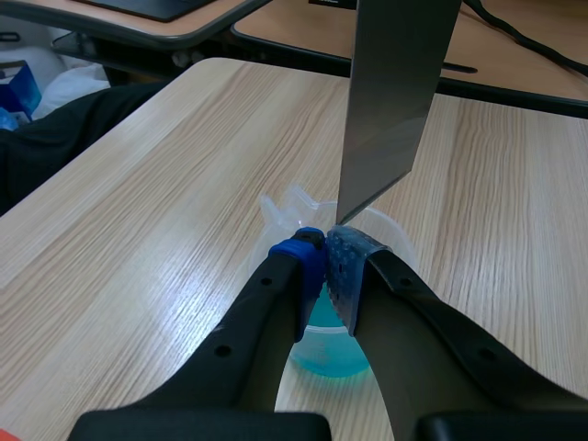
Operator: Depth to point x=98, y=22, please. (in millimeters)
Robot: Estimated at 767mm.
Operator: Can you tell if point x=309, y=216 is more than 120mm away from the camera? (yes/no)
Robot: Yes
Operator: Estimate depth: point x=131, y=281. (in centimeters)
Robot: About 29.9cm.
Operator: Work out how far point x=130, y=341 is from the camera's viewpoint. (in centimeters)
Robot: Close to 26.5cm.
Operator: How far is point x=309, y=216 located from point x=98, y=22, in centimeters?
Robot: That's roughly 80.6cm.
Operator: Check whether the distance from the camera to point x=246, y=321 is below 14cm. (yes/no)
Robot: Yes
